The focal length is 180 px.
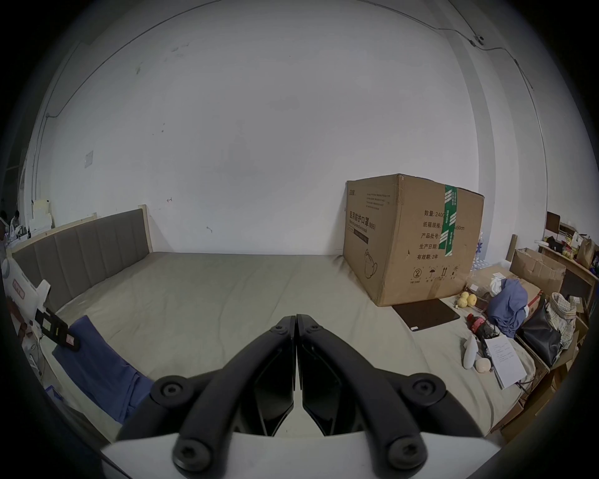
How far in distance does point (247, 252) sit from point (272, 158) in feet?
2.083

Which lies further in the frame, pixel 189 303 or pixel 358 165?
pixel 358 165

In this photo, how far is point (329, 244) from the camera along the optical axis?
1185mm

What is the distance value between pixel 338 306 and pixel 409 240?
35.3 centimetres

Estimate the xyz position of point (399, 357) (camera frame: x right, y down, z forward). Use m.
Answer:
(0.277, 0.326, 0.369)

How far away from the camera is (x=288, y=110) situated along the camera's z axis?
93.3cm

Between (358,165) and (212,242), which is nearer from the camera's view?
(358,165)

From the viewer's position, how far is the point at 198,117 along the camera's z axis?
0.898m

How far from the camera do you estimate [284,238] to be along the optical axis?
1.160 meters

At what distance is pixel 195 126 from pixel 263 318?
125.5cm

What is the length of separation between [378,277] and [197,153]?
1276 mm

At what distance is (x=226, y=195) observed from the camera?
41.97 inches

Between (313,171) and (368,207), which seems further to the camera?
(313,171)

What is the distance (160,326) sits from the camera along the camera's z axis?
16.66 inches

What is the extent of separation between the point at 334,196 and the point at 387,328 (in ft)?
2.755

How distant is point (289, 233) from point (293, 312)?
639 millimetres

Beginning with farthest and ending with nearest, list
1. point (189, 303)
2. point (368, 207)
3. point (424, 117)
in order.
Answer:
point (424, 117) → point (368, 207) → point (189, 303)

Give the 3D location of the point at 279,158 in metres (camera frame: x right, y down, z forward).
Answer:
(-0.128, -0.502, 1.021)

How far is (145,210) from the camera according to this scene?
1.026 metres

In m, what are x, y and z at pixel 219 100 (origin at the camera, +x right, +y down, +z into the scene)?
(-0.545, -0.949, 0.876)

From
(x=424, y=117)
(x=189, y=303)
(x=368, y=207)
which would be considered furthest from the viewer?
(x=424, y=117)

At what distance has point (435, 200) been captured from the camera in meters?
0.506

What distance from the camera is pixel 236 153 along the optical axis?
99.5 centimetres
